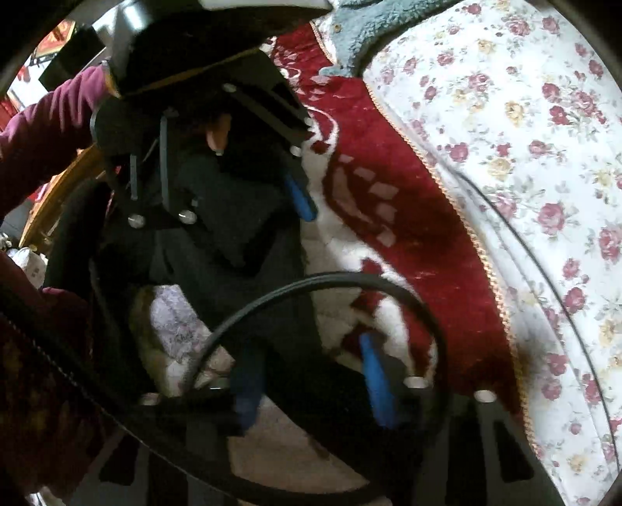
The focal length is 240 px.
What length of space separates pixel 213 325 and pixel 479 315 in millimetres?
220

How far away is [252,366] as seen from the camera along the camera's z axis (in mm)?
90

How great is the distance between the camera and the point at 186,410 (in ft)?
0.205

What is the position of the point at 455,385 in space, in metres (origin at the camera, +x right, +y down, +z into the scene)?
(0.113, 0.088, 0.153)

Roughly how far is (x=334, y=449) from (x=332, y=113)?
0.382m

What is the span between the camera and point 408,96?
0.768ft

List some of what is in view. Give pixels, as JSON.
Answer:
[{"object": "cable", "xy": [311, 280]}, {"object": "pants", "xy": [233, 234]}]

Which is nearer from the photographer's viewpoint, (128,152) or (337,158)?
(128,152)

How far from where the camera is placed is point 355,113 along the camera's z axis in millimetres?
286

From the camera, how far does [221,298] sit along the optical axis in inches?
5.94

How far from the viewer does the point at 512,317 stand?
16.4cm

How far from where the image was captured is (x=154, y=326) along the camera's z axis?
0.173m

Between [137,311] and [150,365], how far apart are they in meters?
0.055

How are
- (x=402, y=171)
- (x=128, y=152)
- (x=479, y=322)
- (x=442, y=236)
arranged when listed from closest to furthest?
(x=128, y=152) < (x=479, y=322) < (x=442, y=236) < (x=402, y=171)

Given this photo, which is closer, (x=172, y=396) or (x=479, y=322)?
(x=172, y=396)

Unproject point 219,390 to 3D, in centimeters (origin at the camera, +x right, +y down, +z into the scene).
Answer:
(-3.3, 4.0, 7.2)

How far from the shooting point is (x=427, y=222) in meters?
0.207

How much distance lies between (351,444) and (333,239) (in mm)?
157
